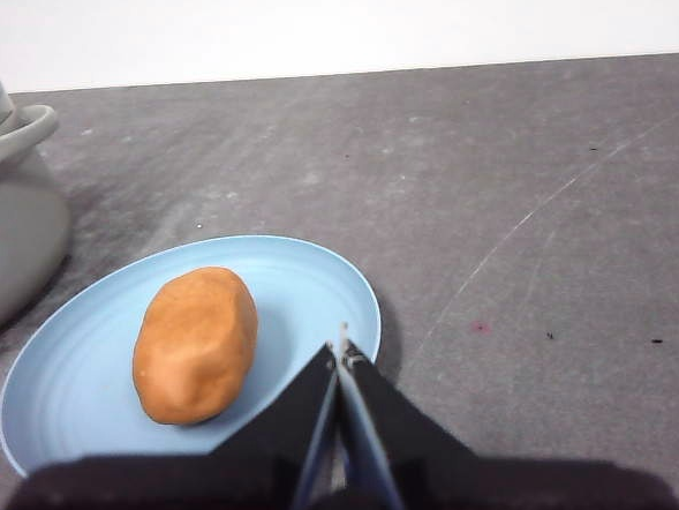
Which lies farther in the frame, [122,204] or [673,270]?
[122,204]

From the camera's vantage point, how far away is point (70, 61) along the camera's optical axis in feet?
2.815

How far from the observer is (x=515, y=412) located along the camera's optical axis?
250mm

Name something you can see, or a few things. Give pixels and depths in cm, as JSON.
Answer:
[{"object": "plate", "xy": [76, 359], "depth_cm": 30.4}, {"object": "potato", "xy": [195, 343], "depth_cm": 23.4}]

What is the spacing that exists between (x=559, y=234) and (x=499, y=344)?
11.9cm

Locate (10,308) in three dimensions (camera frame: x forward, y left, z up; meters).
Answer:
(0.333, 0.209, -0.034)

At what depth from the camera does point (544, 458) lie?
0.751ft

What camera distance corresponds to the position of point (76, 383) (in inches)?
11.47

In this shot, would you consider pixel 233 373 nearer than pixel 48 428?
Yes

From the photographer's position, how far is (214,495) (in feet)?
0.172

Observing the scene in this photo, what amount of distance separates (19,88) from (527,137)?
2.827ft

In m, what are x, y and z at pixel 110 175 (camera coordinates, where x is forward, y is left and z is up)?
(0.551, 0.242, 0.083)

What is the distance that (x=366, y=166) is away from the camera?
0.495 metres

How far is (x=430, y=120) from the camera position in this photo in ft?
1.874

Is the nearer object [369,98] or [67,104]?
[369,98]

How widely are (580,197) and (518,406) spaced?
21.2 cm

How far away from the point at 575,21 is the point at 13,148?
654 mm

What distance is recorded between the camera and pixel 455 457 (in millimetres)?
78
